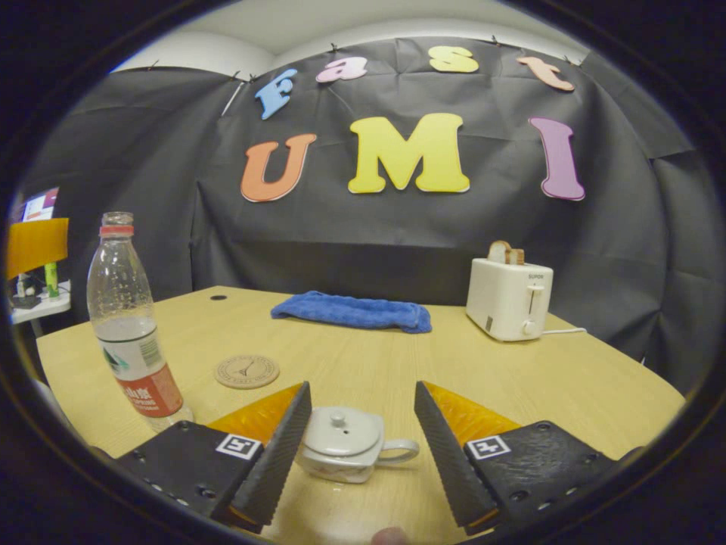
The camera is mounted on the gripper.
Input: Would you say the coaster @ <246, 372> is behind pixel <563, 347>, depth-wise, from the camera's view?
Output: no
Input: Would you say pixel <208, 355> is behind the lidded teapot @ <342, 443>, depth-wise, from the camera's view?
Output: yes
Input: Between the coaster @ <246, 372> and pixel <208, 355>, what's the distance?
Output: They're about 10.0 cm apart.
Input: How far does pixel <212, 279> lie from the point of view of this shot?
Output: Looks like 90.8 cm.
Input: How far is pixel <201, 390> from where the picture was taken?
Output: Around 21.2 cm.
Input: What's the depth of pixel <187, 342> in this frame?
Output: Approximately 33.8 cm.
